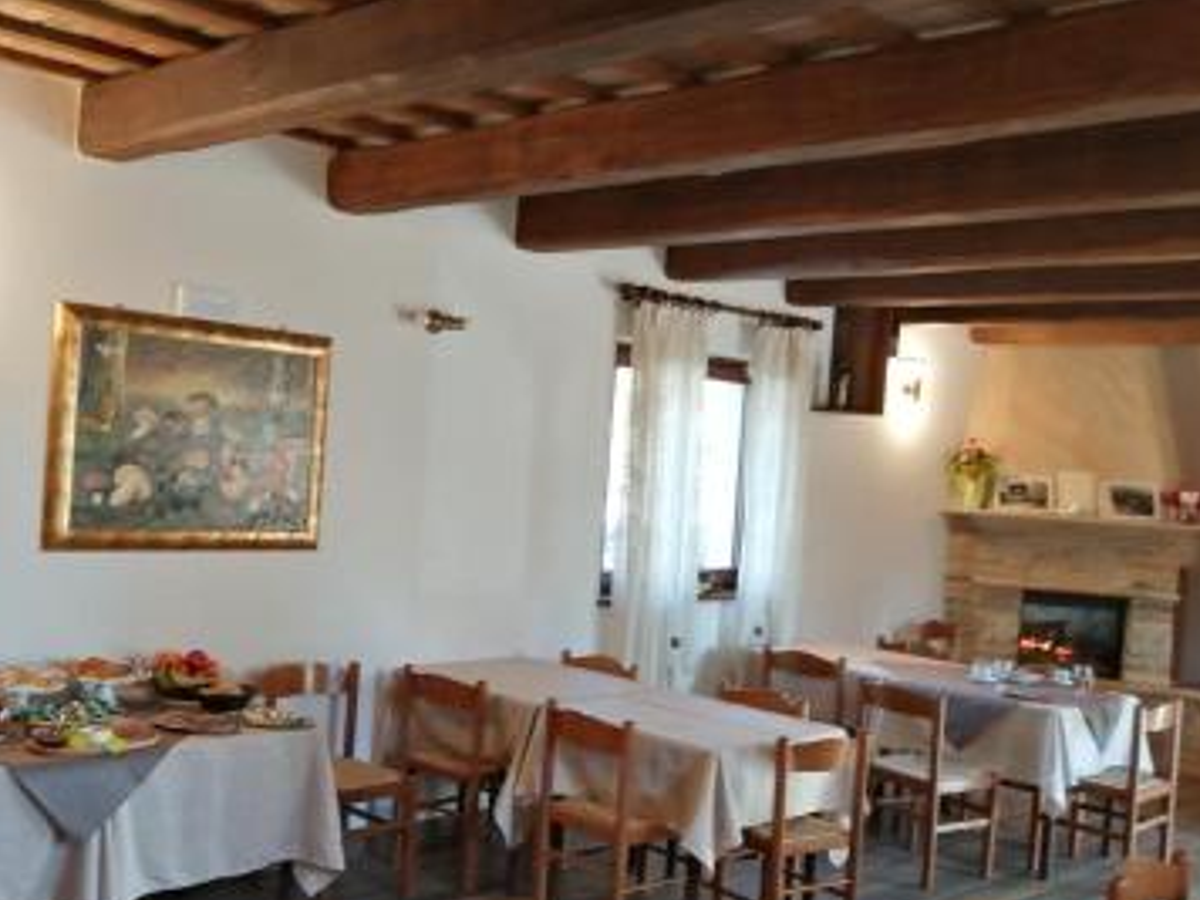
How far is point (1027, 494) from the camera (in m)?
8.070
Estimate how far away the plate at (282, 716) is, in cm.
403.3
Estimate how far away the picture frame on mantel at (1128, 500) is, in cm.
781.2
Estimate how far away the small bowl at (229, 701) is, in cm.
411.3
